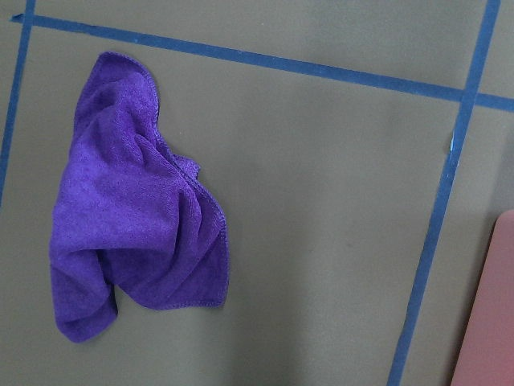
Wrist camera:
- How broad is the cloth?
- 114 mm
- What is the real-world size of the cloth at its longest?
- 226 mm
